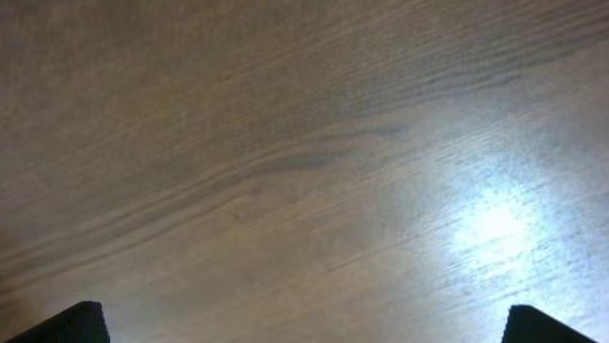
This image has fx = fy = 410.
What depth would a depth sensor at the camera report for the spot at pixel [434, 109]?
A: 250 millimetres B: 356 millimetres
A: 250 millimetres
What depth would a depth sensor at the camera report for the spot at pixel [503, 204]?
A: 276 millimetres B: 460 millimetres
A: 276 millimetres
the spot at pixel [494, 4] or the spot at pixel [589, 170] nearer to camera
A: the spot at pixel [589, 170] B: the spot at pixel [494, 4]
B: the spot at pixel [494, 4]
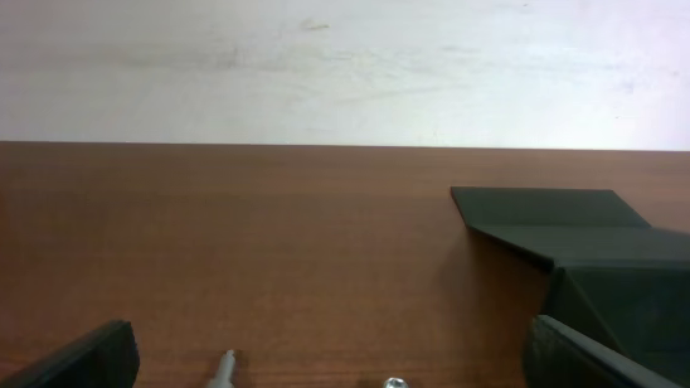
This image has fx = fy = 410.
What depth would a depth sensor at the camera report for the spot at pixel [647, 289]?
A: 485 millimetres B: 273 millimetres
B: 273 millimetres
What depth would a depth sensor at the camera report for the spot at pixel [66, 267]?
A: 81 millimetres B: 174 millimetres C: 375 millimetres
C: 375 millimetres
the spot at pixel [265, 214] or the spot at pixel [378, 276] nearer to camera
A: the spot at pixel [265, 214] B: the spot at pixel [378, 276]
B: the spot at pixel [378, 276]
